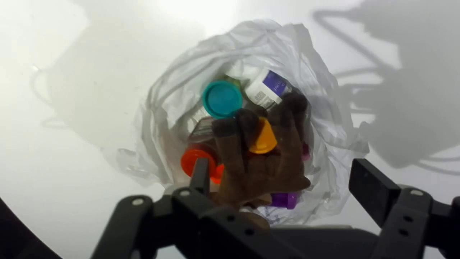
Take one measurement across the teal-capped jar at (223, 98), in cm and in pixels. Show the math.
Physical size ≈ 4.9 cm
Opposite edges: (202, 102), (242, 95)
Apparent size = √((242 - 202)² + (102 - 95)²) = 41 px
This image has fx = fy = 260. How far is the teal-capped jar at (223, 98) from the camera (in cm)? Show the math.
Distance = focal length × physical size / apparent size = 260 × 4.9 / 41 = 31.1 cm
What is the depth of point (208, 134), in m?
0.32
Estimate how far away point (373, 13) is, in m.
0.31
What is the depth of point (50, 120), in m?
0.45
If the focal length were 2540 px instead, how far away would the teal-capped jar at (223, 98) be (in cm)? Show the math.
Distance = focal length × physical size / apparent size = 2540 × 4.9 / 41 = 303.6 cm
